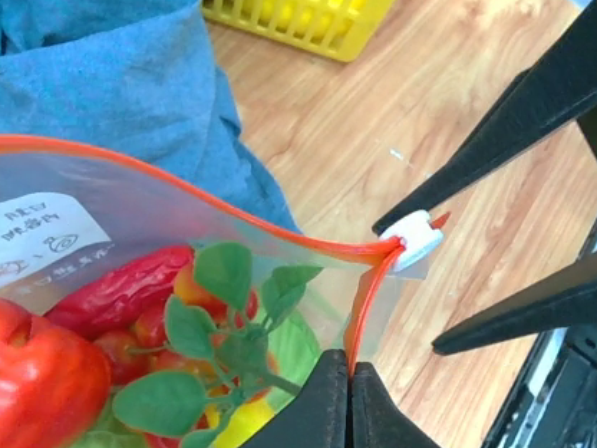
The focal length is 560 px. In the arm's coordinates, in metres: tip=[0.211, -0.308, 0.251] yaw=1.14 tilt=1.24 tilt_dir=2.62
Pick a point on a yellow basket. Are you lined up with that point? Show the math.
Yellow basket: at (319, 0)
Spot straight below the gripper: (254, 447)
Error right in the image ≈ 0.012 m
Error up in the image ≈ 0.303 m
Image right, in the arm's axes = (cos(yaw), sin(yaw)) = (cos(1.14), sin(1.14)) = (0.418, 0.909)
Image up, in the arm's axes = (-sin(yaw), cos(yaw)) = (-0.909, 0.418)
Move = error right · image right + error up · image up = 0.012 · (0.418, 0.909) + 0.303 · (-0.909, 0.418) = (-0.270, 0.138) m
Target = tip + move = (0.211, -0.308) + (-0.270, 0.138) = (-0.059, -0.170) m
Length of the move = √((-0.270)² + 0.138²) = 0.303 m
Lined up (within 0.02 m)? 0.303 ≥ 0.02, so no
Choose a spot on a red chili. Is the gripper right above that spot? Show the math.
Red chili: at (108, 302)
Spot straight below the gripper: (254, 447)
Error right in the image ≈ -0.074 m
Error up in the image ≈ 0.033 m
Image right, in the arm's axes = (cos(yaw), sin(yaw)) = (cos(1.14), sin(1.14)) = (0.418, 0.909)
Image up, in the arm's axes = (-sin(yaw), cos(yaw)) = (-0.909, 0.418)
Move = error right · image right + error up · image up = -0.074 · (0.418, 0.909) + 0.033 · (-0.909, 0.418) = (-0.061, -0.053) m
Target = tip + move = (0.211, -0.308) + (-0.061, -0.053) = (0.150, -0.361) m
Length of the move = √((-0.061)² + (-0.053)²) = 0.081 m
Lined up (within 0.02 m)? 0.081 ≥ 0.02, so no
